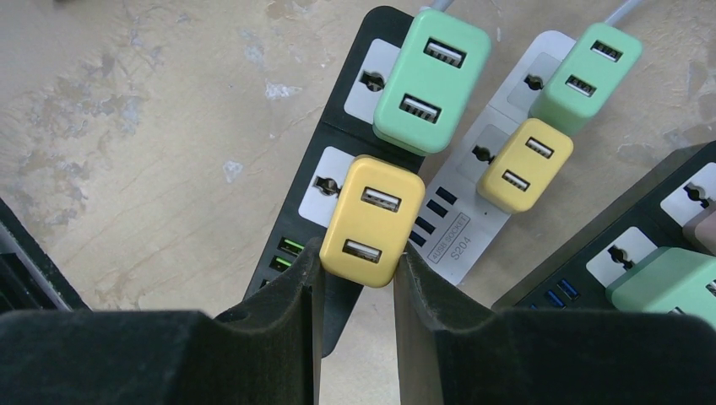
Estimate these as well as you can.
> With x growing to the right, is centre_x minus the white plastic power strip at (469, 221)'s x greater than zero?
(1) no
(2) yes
(1) no
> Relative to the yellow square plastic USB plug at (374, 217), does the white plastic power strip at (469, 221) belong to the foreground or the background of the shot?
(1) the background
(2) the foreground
(1) the background
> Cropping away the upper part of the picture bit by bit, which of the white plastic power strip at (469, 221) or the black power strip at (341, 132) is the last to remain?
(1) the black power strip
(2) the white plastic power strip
(2) the white plastic power strip
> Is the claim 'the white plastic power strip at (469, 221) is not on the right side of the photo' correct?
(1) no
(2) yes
(1) no
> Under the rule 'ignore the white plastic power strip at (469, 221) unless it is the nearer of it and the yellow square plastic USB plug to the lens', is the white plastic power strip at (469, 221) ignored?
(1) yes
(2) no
(1) yes
